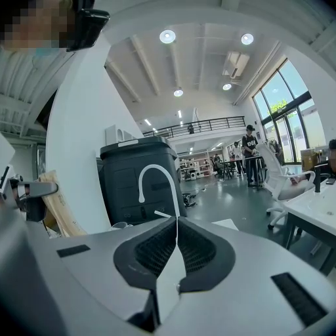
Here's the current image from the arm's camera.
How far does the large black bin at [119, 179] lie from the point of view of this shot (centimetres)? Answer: 62.9 cm
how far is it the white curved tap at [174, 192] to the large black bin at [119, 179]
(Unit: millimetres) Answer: 431 mm
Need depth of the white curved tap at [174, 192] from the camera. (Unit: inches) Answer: 14.6 in
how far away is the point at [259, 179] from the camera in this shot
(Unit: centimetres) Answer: 187.9 cm
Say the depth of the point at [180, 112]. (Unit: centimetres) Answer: 534.3 cm
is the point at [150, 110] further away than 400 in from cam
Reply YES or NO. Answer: NO
